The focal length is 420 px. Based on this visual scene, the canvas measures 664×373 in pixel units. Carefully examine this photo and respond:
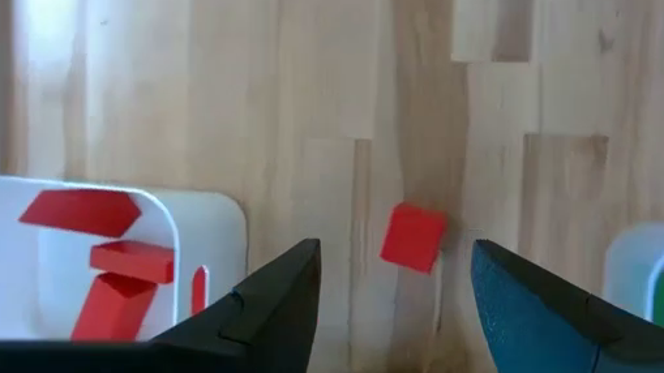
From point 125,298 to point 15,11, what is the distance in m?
0.24

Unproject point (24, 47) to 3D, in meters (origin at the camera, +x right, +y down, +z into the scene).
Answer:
(-0.239, -0.108, 0.346)

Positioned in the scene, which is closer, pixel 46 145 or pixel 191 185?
pixel 191 185

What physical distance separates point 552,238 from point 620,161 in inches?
2.19

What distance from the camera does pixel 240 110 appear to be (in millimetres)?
291

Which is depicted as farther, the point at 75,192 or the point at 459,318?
the point at 75,192

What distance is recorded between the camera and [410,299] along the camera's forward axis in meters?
0.26

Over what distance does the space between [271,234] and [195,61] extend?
5.14 inches

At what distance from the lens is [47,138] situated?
0.34 m

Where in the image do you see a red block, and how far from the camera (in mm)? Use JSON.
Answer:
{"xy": [410, 236], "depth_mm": 231}

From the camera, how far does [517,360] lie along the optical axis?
8.0 centimetres

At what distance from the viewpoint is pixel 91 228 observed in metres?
0.30

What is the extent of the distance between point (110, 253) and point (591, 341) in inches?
11.73

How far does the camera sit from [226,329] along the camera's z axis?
63 millimetres

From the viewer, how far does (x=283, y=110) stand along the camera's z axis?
0.921 ft

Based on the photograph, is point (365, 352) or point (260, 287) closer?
point (260, 287)

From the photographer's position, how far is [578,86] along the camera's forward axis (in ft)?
0.73

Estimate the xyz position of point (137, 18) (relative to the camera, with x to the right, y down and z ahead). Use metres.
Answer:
(-0.138, -0.120, 0.312)
